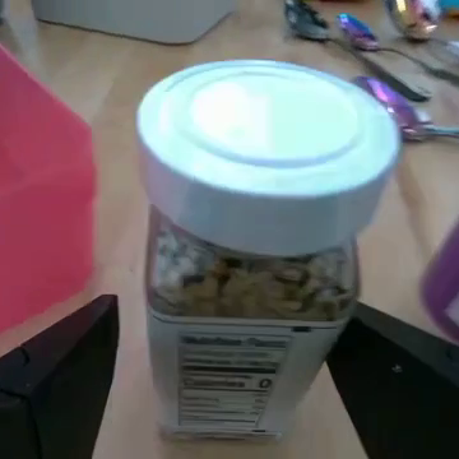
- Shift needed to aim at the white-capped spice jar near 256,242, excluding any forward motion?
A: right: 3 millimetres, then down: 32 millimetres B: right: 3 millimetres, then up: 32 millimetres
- B
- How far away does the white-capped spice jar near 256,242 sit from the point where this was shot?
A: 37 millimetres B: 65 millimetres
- B
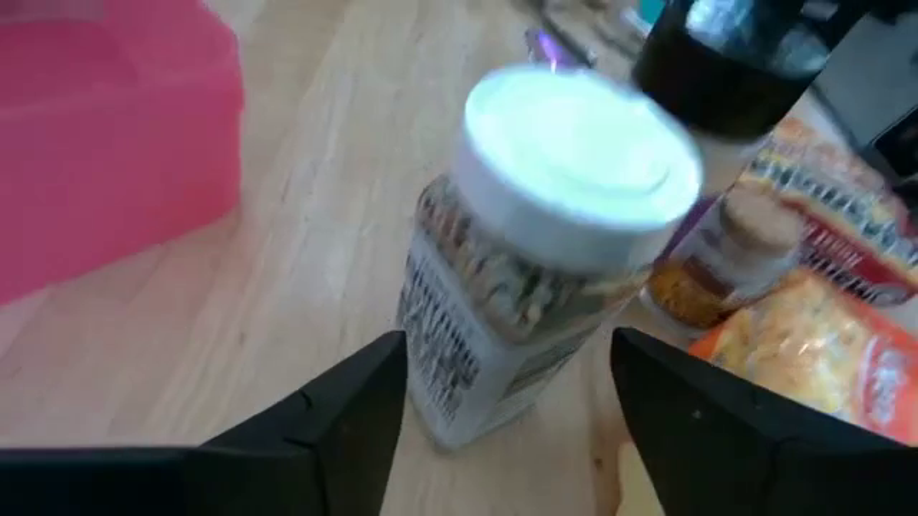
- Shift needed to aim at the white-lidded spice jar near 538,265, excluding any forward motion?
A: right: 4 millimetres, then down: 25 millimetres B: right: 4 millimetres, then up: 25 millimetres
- B
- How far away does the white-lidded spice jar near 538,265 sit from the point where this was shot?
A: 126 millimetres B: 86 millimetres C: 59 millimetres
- B
